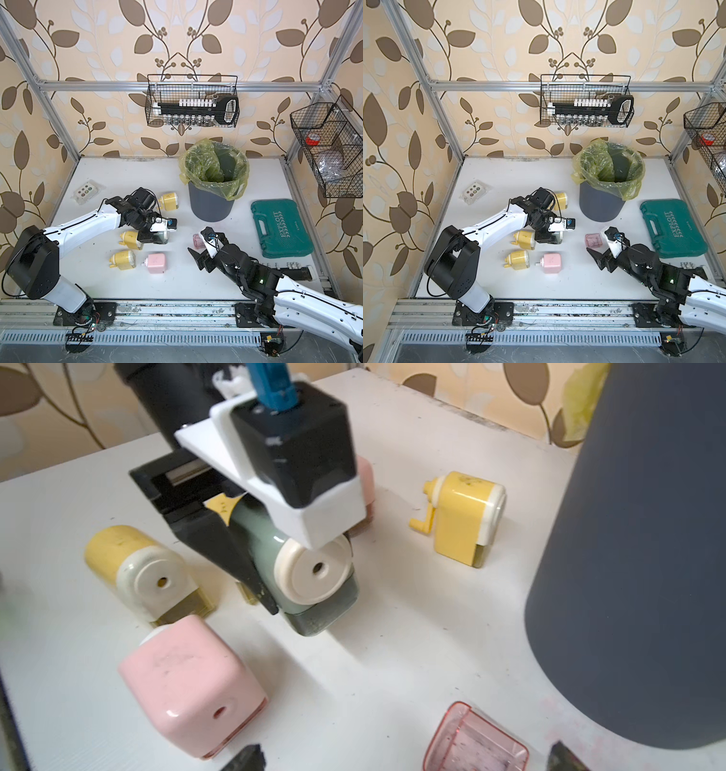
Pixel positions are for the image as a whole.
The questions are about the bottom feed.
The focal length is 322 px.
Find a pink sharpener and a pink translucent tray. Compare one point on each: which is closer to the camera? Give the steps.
Pink sharpener: pixel (188, 686), depth ≈ 19.5 cm
Pink translucent tray: pixel (476, 763), depth ≈ 24.5 cm
Compare the depths: 19.5 < 24.5
Closer: pink sharpener
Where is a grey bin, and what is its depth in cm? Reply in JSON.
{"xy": [685, 527], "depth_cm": 14.4}
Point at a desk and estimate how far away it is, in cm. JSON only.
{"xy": [386, 661], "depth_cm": 29.5}
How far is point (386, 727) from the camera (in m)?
0.259
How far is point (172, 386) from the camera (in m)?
0.153
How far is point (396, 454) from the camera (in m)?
0.537
